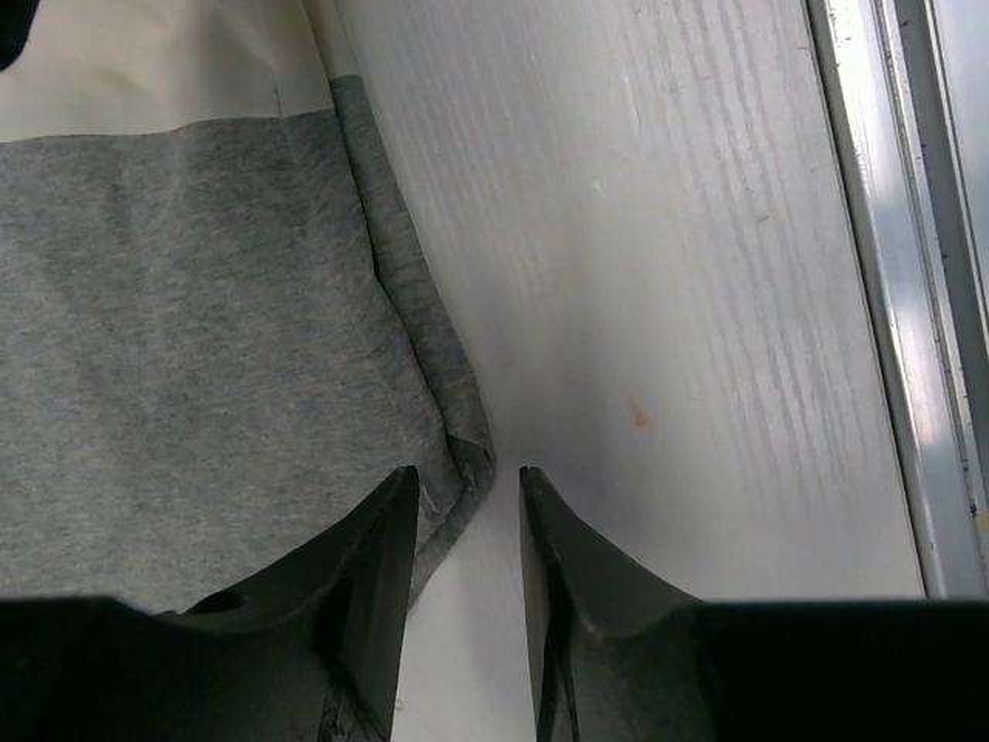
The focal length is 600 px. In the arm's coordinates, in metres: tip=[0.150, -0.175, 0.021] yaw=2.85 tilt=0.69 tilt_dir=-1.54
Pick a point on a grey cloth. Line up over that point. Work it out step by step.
Grey cloth: at (232, 348)
Going straight down, the gripper lands at: (485, 459)
Error right in the picture ≈ -0.073 m
Error up in the picture ≈ 0.027 m
Picture right, in the arm's axes = (cos(yaw), sin(yaw)) = (cos(2.85), sin(2.85)) = (-0.958, 0.287)
Picture up, in the arm's axes = (-sin(yaw), cos(yaw)) = (-0.287, -0.958)
Move = error right × picture right + error up × picture up = -0.073 × (-0.958, 0.287) + 0.027 × (-0.287, -0.958) = (0.062, -0.047) m
Goal = tip + move = (0.150, -0.175) + (0.062, -0.047) = (0.212, -0.222) m
Length of the move = √(0.062² + (-0.047)²) = 0.078 m
Lined up before moving (within 0.02 m)? 0.078 ≥ 0.02, so no
